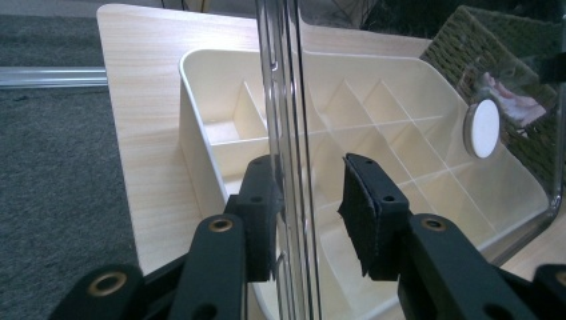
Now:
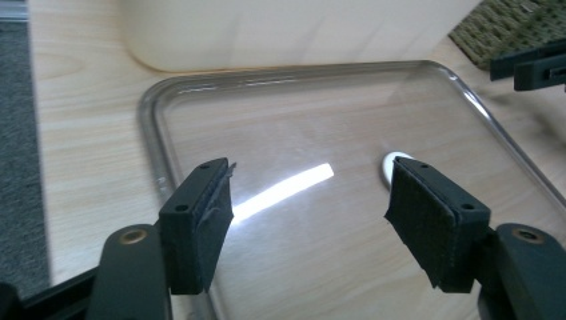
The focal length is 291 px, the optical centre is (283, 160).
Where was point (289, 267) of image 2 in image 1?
out of view
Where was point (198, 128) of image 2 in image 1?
out of view
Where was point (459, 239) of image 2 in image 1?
on the gripper
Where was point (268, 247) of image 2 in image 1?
out of view
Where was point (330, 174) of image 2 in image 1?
out of view
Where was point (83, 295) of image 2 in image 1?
on the gripper
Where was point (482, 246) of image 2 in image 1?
on the gripper
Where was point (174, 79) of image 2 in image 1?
out of view
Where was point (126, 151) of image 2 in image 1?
out of view
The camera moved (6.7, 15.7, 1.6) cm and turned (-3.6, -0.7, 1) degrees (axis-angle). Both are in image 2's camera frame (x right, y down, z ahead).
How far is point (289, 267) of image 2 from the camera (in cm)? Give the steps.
In image 1: out of view, so can't triangulate
Depth by eye ≈ 14.3 cm
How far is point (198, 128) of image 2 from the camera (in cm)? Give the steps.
In image 1: out of view, so can't triangulate
Depth by eye ≈ 16.5 cm
